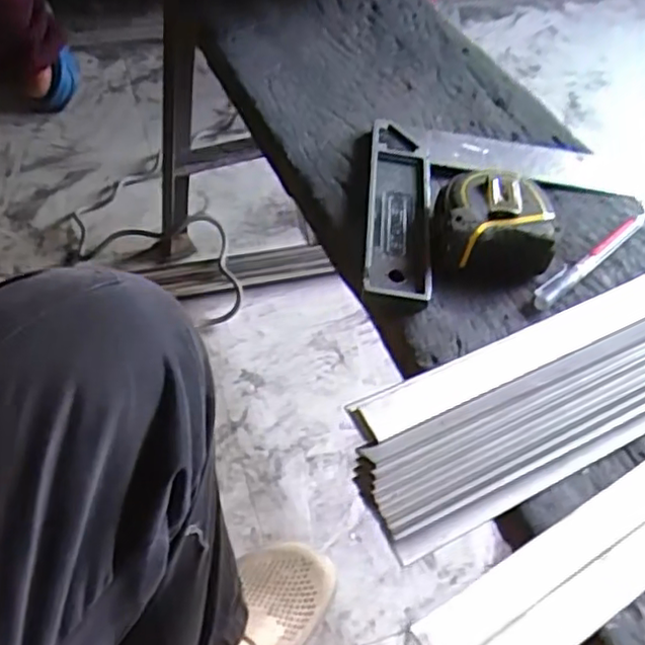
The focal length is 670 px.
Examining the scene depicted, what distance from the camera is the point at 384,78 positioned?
1.935 ft

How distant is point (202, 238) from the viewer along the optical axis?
37.72 inches

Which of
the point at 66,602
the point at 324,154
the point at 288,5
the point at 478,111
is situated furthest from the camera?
the point at 288,5

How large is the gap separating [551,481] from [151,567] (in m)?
0.223

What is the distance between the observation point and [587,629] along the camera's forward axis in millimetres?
339

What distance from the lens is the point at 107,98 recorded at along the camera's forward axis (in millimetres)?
1164

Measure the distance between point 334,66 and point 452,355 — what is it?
0.983 feet

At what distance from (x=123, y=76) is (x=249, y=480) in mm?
770

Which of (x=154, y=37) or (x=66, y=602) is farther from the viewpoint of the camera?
(x=154, y=37)

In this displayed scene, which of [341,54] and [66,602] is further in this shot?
[341,54]

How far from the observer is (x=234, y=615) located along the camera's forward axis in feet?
1.752

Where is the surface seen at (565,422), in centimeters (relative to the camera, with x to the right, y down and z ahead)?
(14.1, 5.8, 39.3)

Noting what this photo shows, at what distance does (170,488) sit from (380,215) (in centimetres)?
25.1

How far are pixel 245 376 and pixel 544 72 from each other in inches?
33.76

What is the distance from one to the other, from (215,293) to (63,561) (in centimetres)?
63.9

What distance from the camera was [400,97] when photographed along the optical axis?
0.574 m

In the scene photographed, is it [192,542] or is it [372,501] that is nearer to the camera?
[372,501]

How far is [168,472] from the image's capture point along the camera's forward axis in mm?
321

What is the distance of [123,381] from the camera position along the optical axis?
11.88 inches

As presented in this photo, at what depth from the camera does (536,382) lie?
0.408 meters

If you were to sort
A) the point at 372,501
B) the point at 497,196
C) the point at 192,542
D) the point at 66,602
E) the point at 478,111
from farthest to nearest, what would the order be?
1. the point at 478,111
2. the point at 497,196
3. the point at 192,542
4. the point at 372,501
5. the point at 66,602

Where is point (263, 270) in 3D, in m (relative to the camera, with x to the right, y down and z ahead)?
(-0.083, -0.073, 0.951)

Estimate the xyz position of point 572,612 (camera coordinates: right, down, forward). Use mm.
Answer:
(127, 147, 343)
